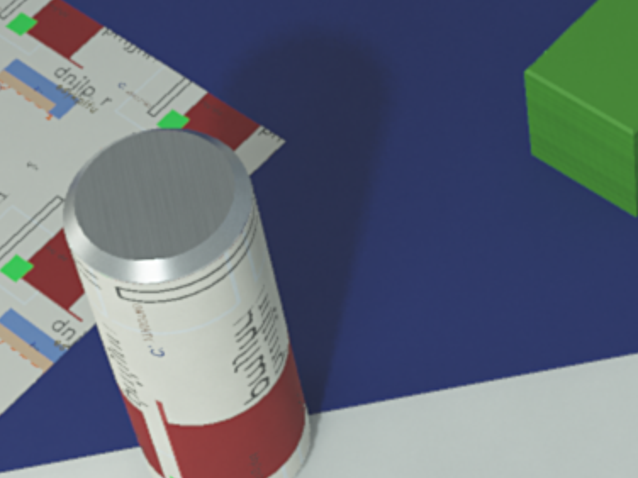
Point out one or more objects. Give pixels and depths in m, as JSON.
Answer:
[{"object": "can", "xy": [190, 316], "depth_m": 0.677}]

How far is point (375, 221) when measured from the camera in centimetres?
82.7

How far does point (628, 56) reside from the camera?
2.610 feet

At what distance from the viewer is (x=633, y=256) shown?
80.6 centimetres

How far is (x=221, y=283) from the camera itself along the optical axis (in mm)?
673

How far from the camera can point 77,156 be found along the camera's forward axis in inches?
33.82

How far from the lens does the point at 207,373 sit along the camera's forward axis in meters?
0.70
